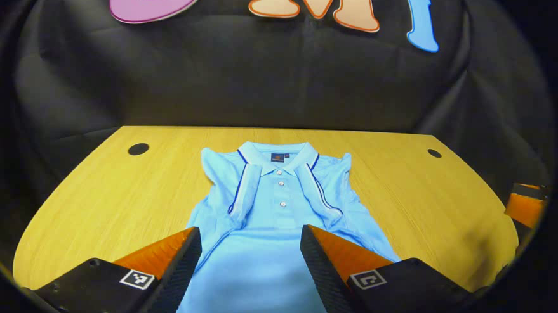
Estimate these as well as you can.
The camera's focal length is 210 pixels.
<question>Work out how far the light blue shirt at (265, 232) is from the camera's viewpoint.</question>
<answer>Roughly 23.8 cm</answer>
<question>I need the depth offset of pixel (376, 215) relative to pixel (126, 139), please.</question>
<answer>Roughly -12.1 cm</answer>
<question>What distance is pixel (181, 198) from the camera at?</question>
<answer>Roughly 28.1 cm</answer>
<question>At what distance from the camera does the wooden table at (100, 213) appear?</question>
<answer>Roughly 21.3 cm</answer>
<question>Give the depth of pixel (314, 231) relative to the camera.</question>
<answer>Roughly 13.5 cm</answer>
